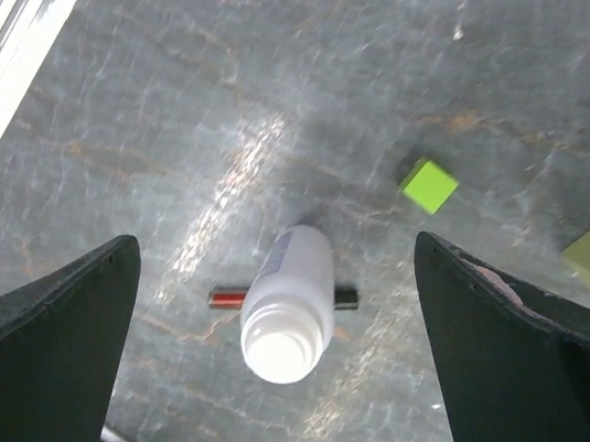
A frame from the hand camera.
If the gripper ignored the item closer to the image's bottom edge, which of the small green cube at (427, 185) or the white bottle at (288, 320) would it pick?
the small green cube
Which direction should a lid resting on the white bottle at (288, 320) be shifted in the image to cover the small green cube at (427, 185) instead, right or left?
right
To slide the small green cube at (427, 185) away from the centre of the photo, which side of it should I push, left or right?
left
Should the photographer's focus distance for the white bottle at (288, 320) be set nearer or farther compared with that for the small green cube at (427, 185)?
nearer
